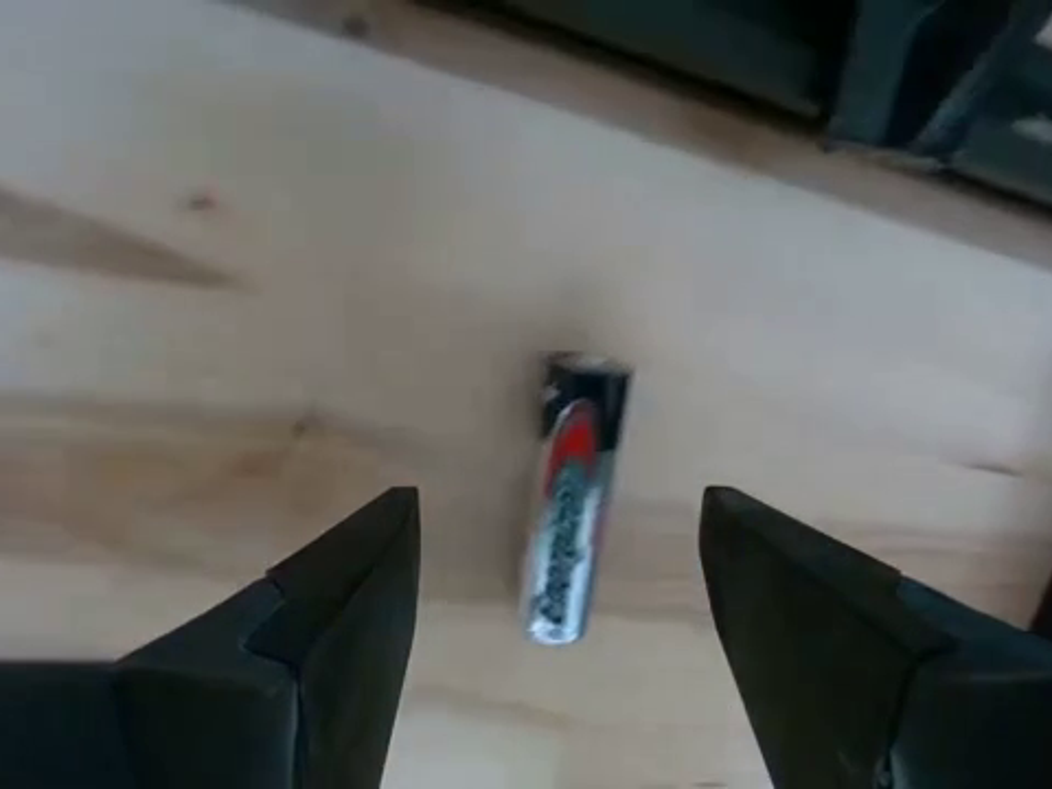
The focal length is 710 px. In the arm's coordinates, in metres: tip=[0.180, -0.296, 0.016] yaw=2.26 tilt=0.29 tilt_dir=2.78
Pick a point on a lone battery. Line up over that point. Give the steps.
Lone battery: pixel (568, 498)
Going straight down, the gripper lands at: (537, 494)
Gap right in the image: about 0.005 m
Gap up in the image: about 0.000 m
Image right, in the arm's axes = (cos(yaw), sin(yaw)) = (cos(2.26), sin(2.26)) = (-0.636, 0.772)
Image up, in the arm's axes = (-sin(yaw), cos(yaw)) = (-0.772, -0.636)
Move = gap right * image right + gap up * image up = 0.005 * (-0.636, 0.772) + 0.000 * (-0.772, -0.636) = (-0.003, 0.004) m
Goal = tip + move = (0.180, -0.296) + (-0.003, 0.004) = (0.177, -0.292) m
Length of the move = sqrt((-0.003)^2 + 0.004^2) = 0.005 m
Lined up already (within 0.02 m)? 0.005 < 0.02, so yes
